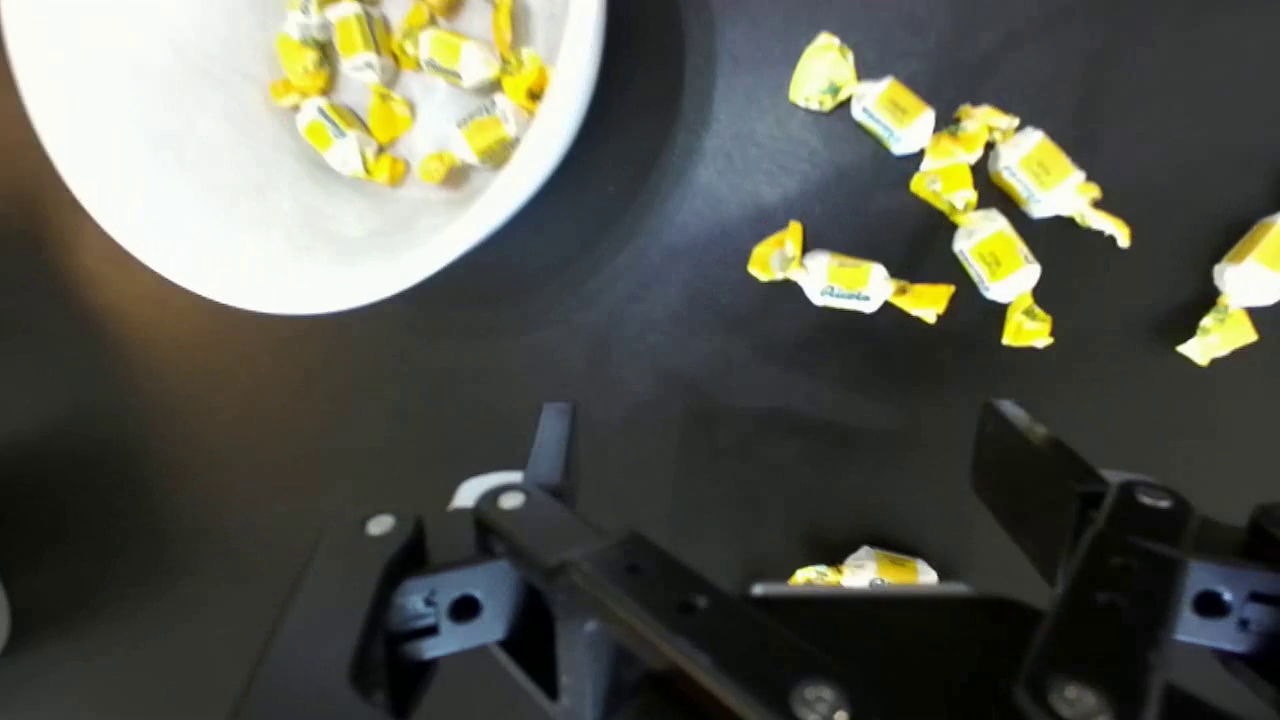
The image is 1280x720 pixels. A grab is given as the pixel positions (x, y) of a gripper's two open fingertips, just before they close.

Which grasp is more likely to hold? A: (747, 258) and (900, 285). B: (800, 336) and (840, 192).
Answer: B

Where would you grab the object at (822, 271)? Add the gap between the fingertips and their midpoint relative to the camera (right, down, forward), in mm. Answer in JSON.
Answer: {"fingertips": [[819, 340], [871, 220]], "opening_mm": 38, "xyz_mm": [60, -24, 220]}

